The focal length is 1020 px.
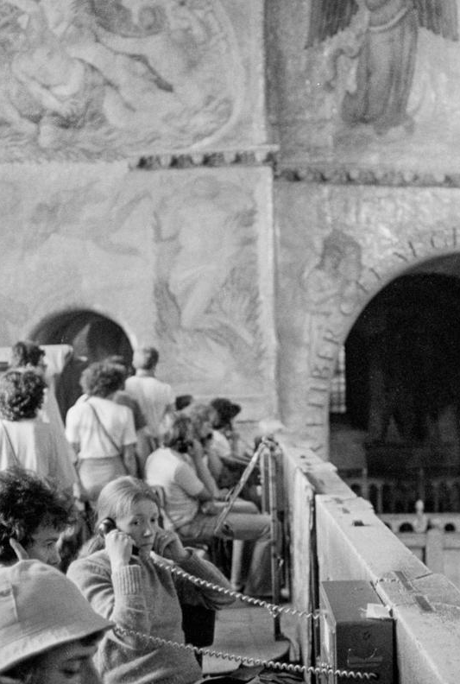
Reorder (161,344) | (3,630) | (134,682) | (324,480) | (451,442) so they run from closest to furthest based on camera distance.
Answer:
(3,630), (134,682), (324,480), (161,344), (451,442)

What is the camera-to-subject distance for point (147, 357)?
9.40 metres

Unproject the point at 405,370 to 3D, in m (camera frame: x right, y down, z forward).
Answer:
(3.29, 0.54, 19.11)

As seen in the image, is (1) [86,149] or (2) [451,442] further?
(2) [451,442]

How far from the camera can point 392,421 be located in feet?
62.6

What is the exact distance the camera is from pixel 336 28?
45.2 feet

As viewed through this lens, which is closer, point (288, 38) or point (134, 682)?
point (134, 682)

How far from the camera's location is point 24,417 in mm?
5660

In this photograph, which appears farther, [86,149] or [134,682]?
[86,149]

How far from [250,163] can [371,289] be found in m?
2.41

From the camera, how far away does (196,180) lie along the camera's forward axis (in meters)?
13.2

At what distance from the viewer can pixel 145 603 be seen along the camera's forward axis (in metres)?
3.93

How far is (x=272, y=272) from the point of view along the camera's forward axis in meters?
13.3

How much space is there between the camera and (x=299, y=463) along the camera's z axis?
25.9 ft

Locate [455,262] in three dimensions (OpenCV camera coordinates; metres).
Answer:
(3.29, -1.17, 14.78)

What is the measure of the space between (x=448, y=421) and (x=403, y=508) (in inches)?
87.0

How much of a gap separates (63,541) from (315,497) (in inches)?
63.5

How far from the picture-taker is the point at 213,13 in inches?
518

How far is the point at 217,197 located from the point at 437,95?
3.47 meters

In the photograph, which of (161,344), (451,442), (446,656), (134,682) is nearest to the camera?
(446,656)

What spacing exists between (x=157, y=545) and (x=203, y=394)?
840cm

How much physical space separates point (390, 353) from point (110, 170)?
7.81 meters

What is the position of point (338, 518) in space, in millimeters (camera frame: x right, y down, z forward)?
(557, 902, 5243)
